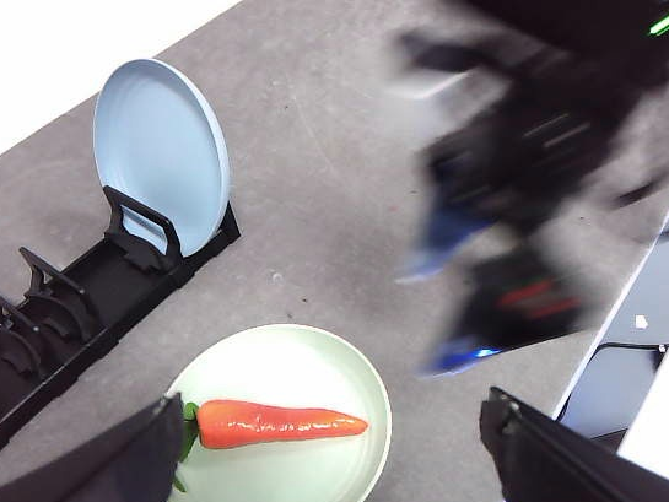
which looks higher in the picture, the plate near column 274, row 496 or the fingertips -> the fingertips
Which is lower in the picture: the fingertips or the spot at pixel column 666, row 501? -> the spot at pixel column 666, row 501
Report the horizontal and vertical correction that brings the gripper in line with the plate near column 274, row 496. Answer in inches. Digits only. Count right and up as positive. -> -1.9, -9.3
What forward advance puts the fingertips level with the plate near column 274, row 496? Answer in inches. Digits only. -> 9.7
